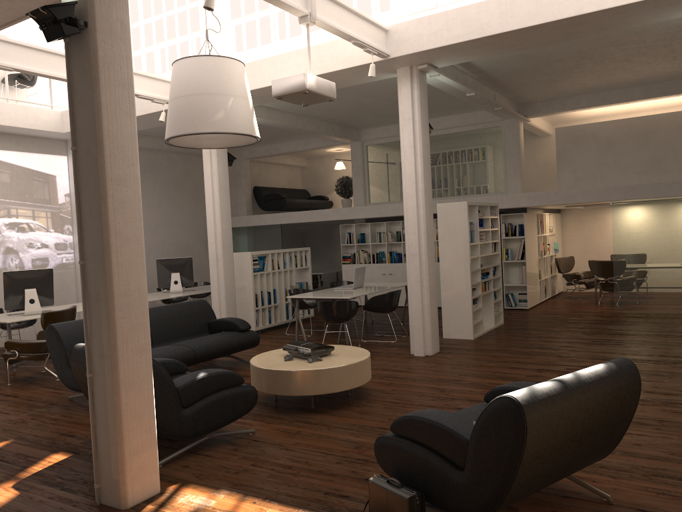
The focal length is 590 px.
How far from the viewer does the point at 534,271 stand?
51.7 feet

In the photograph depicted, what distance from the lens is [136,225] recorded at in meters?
5.05

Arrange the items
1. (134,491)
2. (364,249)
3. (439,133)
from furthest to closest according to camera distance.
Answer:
(364,249) → (439,133) → (134,491)

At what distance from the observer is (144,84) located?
1132cm

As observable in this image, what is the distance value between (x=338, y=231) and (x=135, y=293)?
1838cm

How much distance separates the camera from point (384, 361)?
10.1 metres

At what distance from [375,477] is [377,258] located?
1312cm

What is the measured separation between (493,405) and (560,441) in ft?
1.79

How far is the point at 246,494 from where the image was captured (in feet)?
16.6

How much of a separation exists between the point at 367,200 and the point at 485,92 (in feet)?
19.1

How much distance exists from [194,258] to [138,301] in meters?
14.2

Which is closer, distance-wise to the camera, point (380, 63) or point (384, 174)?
point (380, 63)

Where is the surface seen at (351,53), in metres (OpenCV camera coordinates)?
(0.18, -3.38, 9.89)

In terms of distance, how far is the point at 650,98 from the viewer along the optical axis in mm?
13888

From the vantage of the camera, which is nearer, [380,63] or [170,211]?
[380,63]

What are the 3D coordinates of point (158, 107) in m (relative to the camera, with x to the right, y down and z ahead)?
(-3.84, -3.12, 12.42)

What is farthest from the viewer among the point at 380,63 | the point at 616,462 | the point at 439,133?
the point at 439,133

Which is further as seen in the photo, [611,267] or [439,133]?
[439,133]

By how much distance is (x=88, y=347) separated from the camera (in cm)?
497

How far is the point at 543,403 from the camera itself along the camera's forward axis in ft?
12.2

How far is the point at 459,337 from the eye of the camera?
38.4ft

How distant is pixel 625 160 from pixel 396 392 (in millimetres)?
10113

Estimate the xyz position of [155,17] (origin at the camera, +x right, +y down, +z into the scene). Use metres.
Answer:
(-4.38, -5.63, 13.96)
